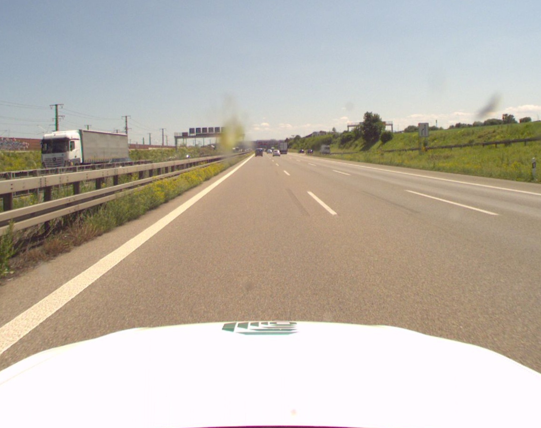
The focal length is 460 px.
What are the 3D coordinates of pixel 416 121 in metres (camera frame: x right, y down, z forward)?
(17.23, -10.89, 54.10)

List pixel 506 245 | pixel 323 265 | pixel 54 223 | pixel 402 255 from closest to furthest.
pixel 323 265 < pixel 402 255 < pixel 506 245 < pixel 54 223

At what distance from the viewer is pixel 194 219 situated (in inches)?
404

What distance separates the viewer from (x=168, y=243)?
25.2 ft

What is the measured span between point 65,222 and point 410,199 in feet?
31.8

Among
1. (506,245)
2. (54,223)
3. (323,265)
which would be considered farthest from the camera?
(54,223)

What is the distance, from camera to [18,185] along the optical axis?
6955mm

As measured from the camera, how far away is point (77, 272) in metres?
5.76

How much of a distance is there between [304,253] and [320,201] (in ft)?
22.6

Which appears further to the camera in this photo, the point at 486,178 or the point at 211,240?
the point at 486,178

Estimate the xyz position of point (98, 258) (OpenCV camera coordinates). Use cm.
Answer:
(-247, 60, 661)

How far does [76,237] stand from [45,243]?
0.49m

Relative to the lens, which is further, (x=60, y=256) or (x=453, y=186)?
(x=453, y=186)

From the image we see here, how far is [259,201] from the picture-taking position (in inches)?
540

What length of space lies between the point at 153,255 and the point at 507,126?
7091 centimetres

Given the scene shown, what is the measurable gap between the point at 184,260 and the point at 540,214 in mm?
8490

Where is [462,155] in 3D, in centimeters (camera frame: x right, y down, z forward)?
(1817, -564, 4379)

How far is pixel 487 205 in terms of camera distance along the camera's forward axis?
489 inches

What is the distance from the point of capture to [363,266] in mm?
6135

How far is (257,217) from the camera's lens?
1058 cm

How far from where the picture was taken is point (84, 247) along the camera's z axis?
7.33m

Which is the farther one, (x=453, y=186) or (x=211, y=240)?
(x=453, y=186)

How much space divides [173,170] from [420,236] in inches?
524
